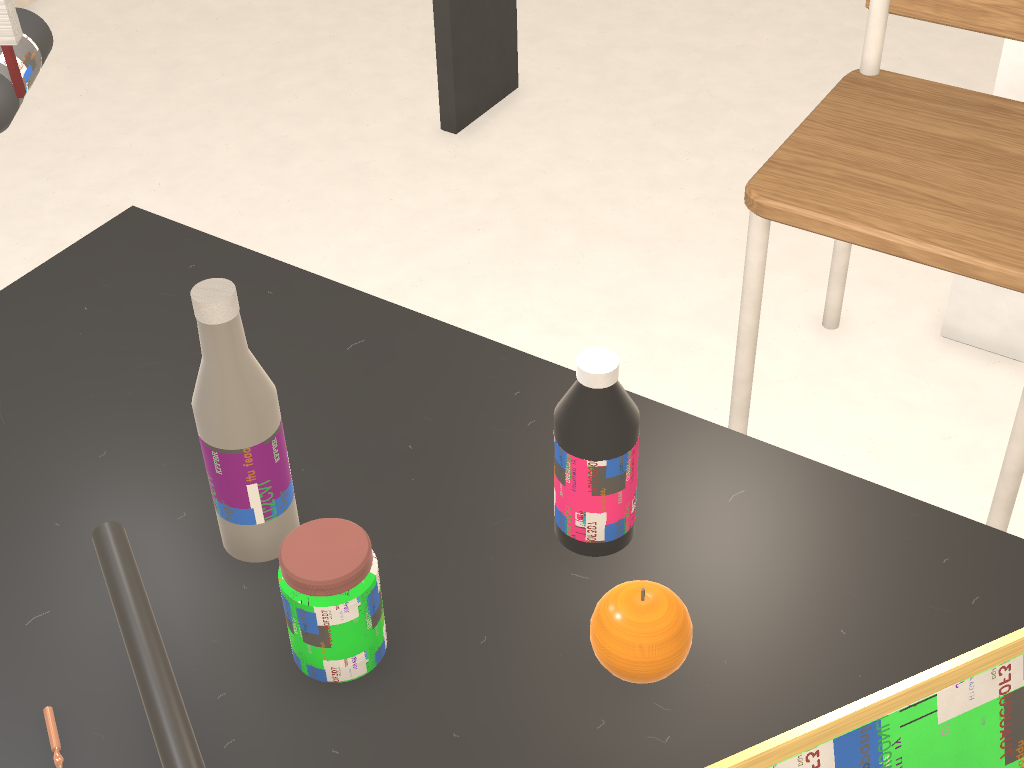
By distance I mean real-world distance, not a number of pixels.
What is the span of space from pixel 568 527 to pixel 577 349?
1.237 metres

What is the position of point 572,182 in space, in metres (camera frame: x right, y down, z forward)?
(0.117, -0.390, 2.658)

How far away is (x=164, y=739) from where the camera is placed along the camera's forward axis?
2.917 ft

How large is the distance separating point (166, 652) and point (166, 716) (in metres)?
0.066

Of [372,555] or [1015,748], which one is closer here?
[1015,748]

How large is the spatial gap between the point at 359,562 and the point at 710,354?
1.412m

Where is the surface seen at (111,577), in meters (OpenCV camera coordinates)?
(-0.292, 0.141, 1.001)

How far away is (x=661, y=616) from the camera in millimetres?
910

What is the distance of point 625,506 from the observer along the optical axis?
1015mm

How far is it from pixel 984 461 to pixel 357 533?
1364 millimetres

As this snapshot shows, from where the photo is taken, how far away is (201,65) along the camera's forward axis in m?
3.085

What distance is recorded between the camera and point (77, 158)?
9.108 feet

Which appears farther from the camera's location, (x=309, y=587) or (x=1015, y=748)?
(x=309, y=587)

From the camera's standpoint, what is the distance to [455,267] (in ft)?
8.018

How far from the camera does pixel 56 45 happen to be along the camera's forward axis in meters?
3.183

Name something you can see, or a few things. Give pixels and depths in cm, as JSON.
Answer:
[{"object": "bottle", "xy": [595, 459], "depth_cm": 97.4}]

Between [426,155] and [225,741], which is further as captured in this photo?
[426,155]

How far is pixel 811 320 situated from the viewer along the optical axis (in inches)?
90.47
